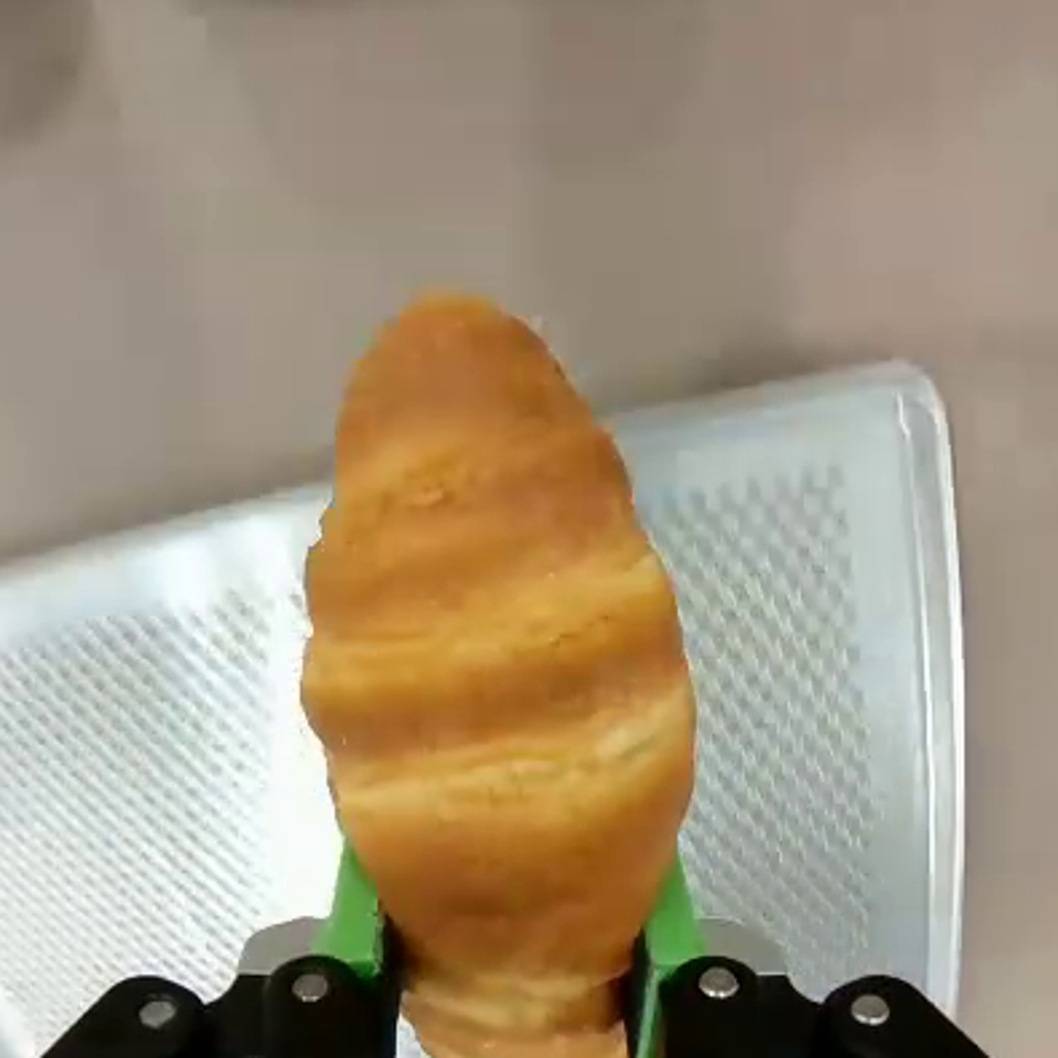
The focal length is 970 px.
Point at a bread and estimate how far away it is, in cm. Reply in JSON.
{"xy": [504, 708], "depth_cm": 11.0}
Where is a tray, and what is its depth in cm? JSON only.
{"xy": [54, 735], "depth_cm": 30.3}
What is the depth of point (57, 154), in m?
0.240
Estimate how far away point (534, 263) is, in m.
0.249
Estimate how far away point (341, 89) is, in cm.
23.3
